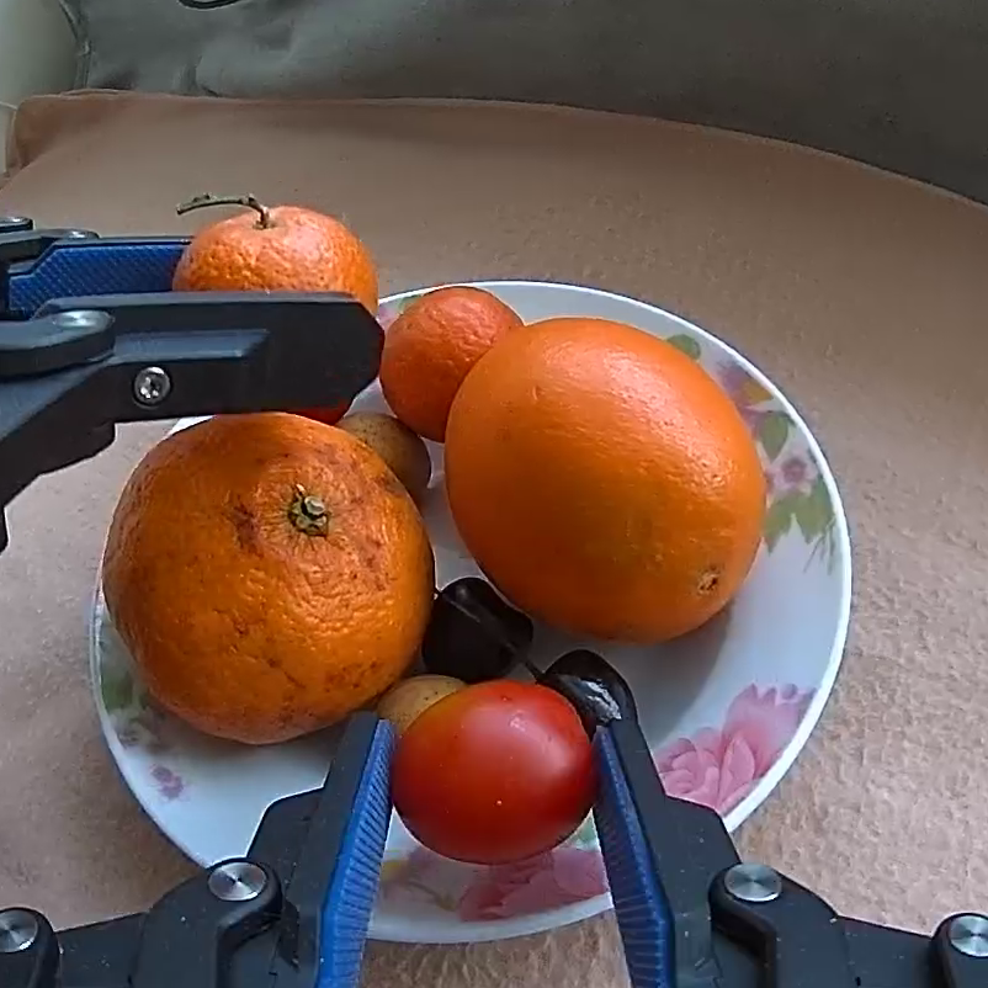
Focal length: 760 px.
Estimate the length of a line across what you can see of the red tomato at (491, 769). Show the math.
Actual span ≈ 2.9 cm
Endpoints: (479, 682), (506, 865)
Apparent span = √((506 - 479)² + (865 - 682)²) = 185 px
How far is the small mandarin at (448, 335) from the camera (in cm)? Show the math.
Actual span ≈ 3.9 cm
Endpoints: (395, 414), (480, 290)
Apparent span = √((480 - 395)² + (414 - 290)²) = 150 px
Depth = focal length · actual span / apparent span = 760 · 3.9 / 150 = 19.8 cm
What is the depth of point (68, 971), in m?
0.064
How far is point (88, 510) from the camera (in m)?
0.231
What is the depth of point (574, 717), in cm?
11.8
